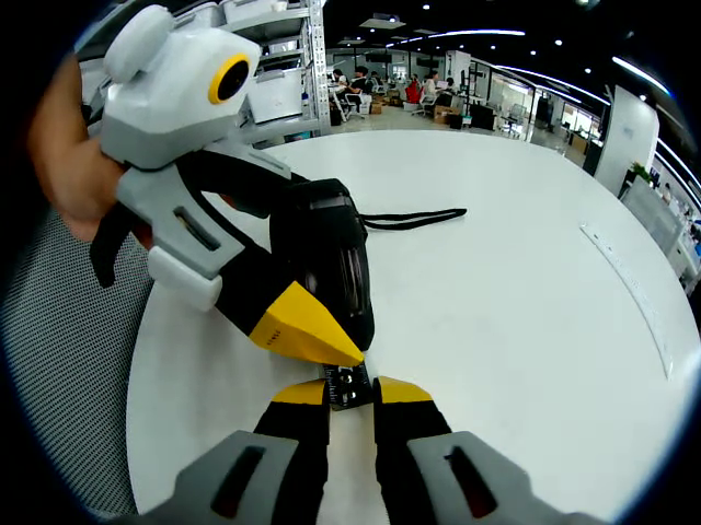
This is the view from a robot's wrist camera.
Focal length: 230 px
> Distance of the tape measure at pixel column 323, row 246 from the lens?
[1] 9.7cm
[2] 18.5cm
[1]
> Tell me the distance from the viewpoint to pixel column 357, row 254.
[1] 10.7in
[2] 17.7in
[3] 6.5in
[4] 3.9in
[4]
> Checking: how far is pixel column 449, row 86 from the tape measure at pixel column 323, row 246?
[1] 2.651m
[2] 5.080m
[2]
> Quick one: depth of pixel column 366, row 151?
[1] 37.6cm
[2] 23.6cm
[1]
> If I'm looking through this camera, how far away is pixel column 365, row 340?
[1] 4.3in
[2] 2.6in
[1]
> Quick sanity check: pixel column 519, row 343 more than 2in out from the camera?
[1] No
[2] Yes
[2]
